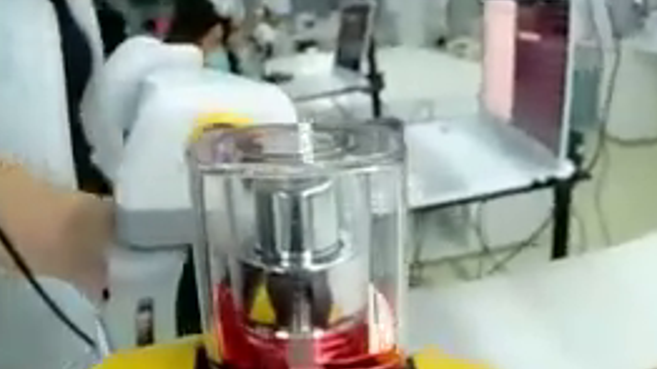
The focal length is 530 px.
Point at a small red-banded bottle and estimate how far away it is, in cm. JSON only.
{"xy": [297, 202], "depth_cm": 8.3}
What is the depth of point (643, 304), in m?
0.532
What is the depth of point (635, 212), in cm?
236.5
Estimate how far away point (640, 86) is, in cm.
333.2
